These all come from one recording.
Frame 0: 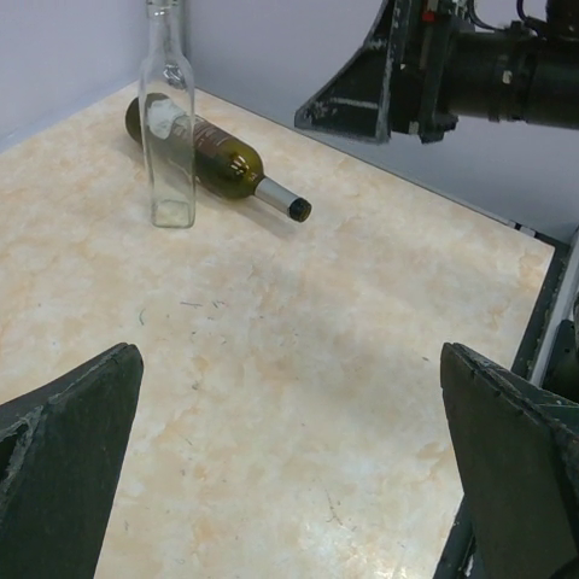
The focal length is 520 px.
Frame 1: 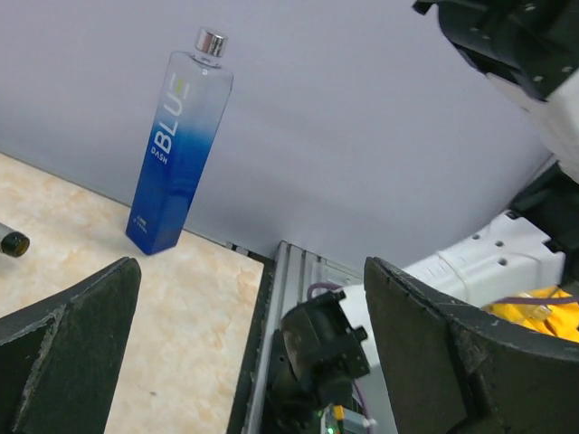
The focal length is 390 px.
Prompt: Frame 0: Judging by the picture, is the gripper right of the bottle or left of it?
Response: right

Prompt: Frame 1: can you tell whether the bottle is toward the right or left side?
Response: left

